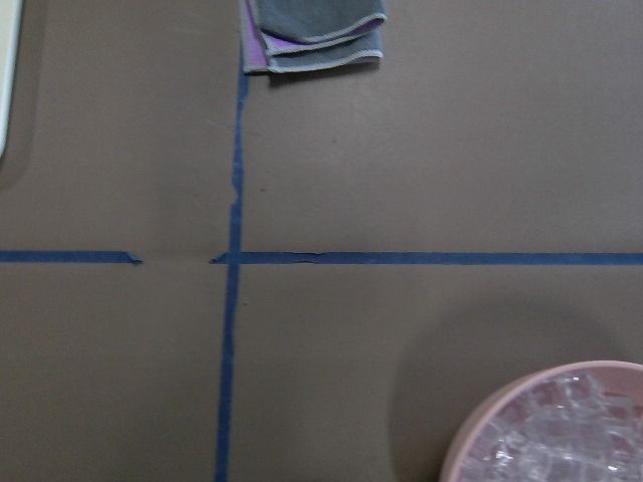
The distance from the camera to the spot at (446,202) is 39.2 cm.
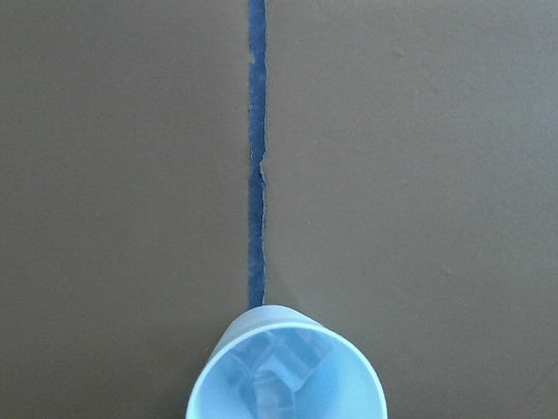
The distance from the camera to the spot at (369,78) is 26.8 cm.
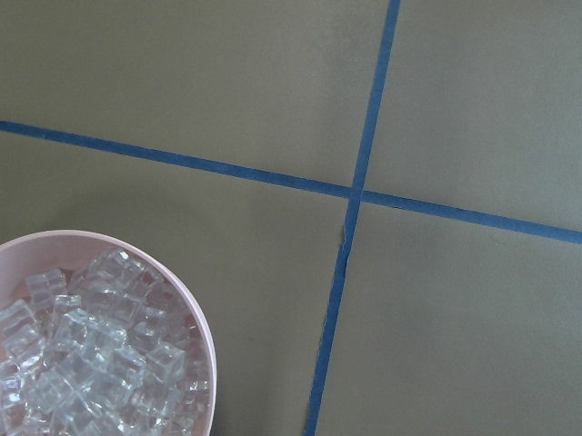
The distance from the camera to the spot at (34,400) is 30.4 cm.
